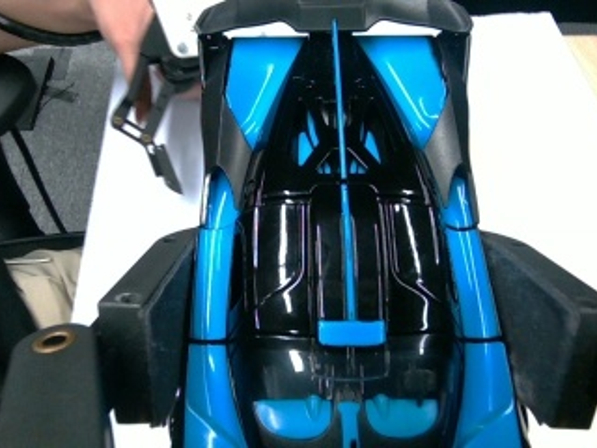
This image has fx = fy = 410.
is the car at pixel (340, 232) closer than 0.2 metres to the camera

Yes

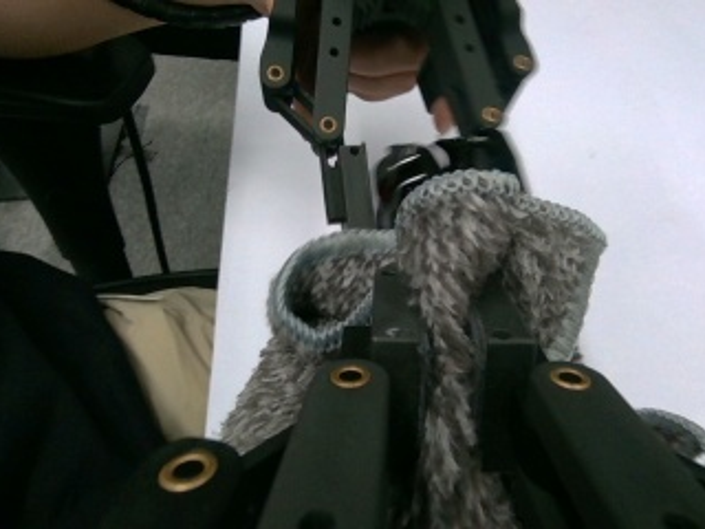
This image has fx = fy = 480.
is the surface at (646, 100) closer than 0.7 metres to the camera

Yes

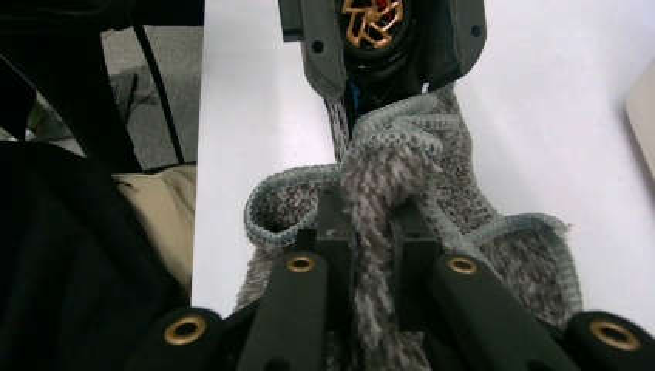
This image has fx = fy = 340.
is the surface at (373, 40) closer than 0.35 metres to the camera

Yes

